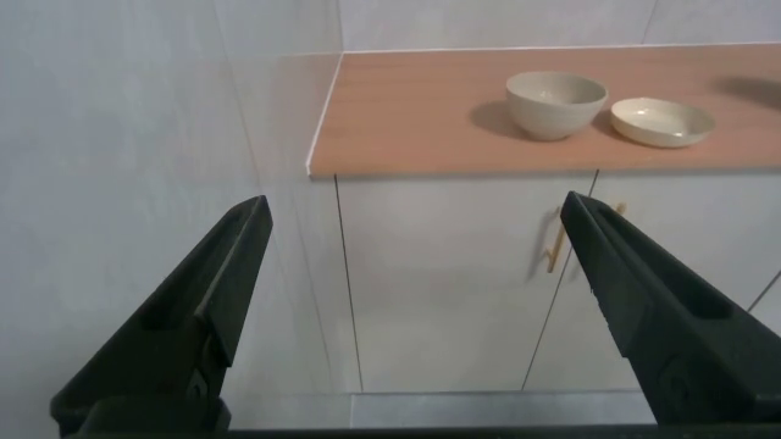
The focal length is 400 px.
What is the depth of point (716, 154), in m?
0.55
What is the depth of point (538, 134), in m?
0.57
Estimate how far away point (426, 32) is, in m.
0.96
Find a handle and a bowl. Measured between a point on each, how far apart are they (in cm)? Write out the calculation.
Handle: pixel (552, 254), depth ≈ 65.4 cm
Bowl: pixel (543, 114), depth ≈ 53.7 cm
Difference across the image ≈ 20.8 cm
Depth difference = 65.4 − 53.7 = 11.7 cm
Straight-line distance = √(difference across the image² + depth difference²) = √(20.8² + 11.7²) = 23.9 cm
